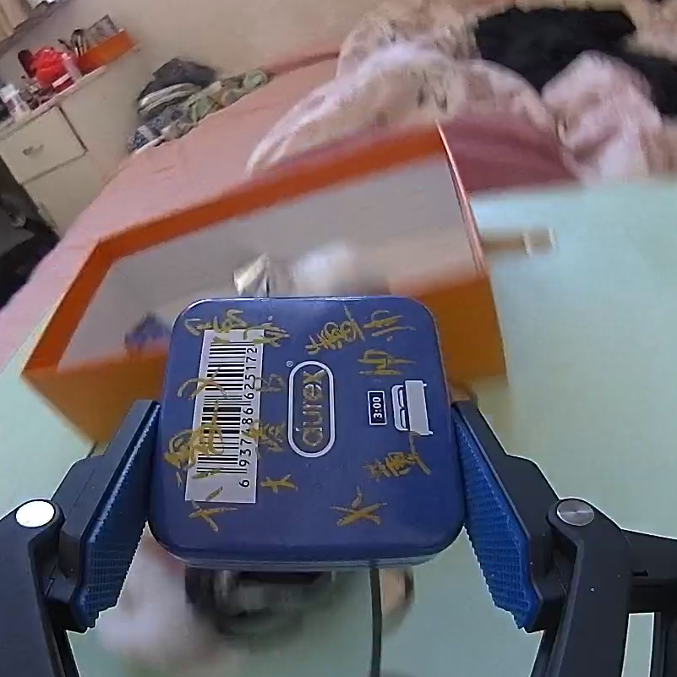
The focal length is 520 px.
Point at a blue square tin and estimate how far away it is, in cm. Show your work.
Pixel: (304, 439)
Edges: (158, 437), (452, 430)
Apparent size = sqrt((452 - 158)**2 + (437 - 430)**2) = 294 px
Real size ~ 5.9 cm
Distance from the camera = focal length * real size / apparent size = 520 * 5.9 / 294 = 10.4 cm
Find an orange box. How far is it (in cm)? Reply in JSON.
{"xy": [470, 331], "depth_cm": 19.6}
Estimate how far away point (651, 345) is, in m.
0.186
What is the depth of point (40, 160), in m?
1.406
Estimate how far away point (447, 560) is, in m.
0.160
